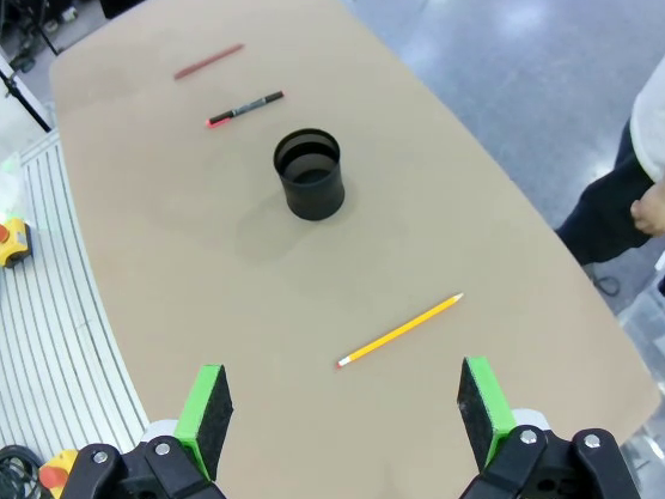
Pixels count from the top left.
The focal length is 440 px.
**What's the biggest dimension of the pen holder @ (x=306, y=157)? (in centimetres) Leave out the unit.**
12.3

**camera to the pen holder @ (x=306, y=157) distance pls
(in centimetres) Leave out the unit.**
56.5

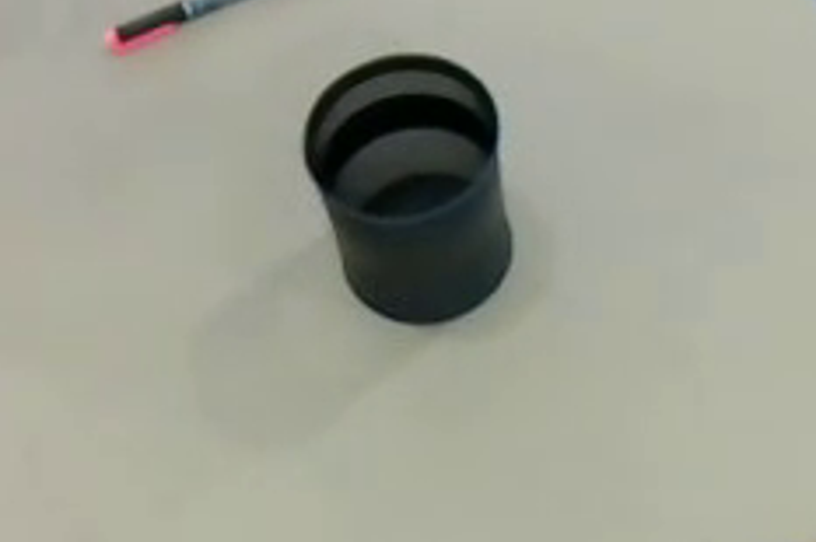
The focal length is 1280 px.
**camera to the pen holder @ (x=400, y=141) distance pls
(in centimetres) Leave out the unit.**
56.5

